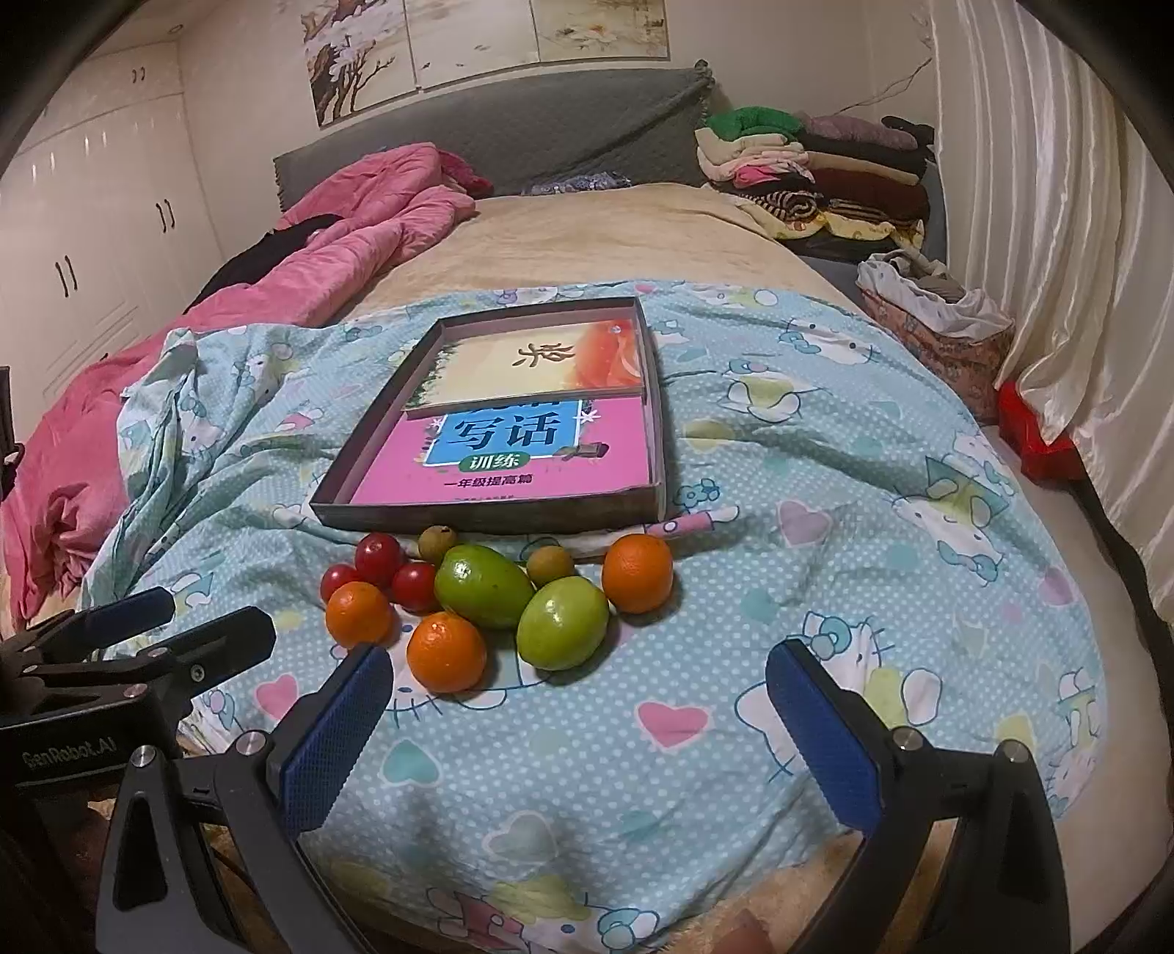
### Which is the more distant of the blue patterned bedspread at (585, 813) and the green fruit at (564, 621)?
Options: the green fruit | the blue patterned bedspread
the green fruit

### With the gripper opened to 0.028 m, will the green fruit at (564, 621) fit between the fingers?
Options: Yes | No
No

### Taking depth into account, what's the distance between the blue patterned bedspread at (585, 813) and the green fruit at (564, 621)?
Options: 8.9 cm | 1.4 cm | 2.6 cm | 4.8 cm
8.9 cm

